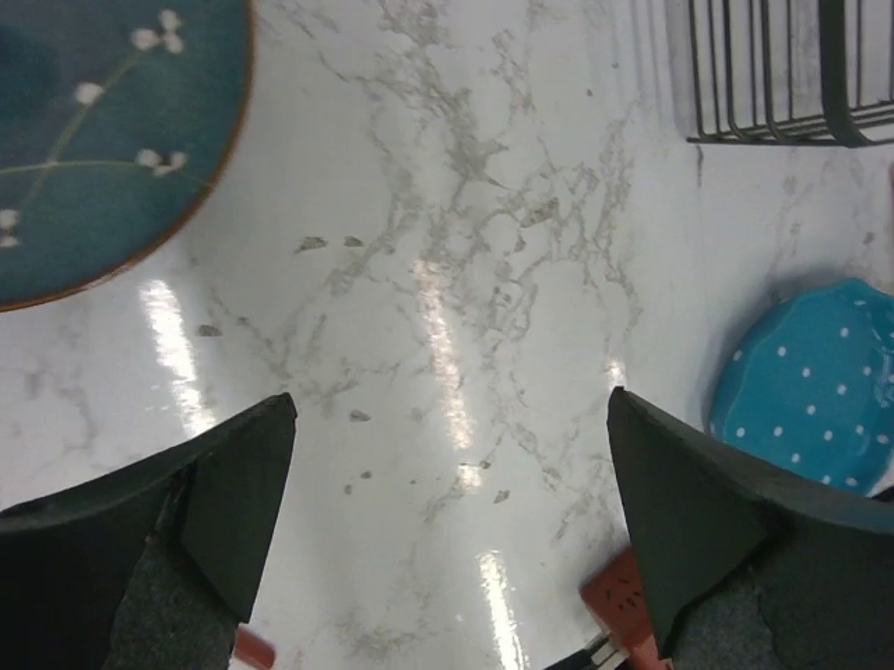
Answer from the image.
Question: Are my jaws positioned on the right of the bright blue dotted round plate at (805, 390)?
A) Yes
B) No
Answer: B

Question: Based on this photo, does the dark teal plate at (126, 91) appear right of the end effector?
A) No
B) Yes
Answer: A

Question: With respect to the picture, does the bright blue dotted round plate at (805, 390) head down or up to reach the dark teal plate at (126, 91)?
A) up
B) down
Answer: A

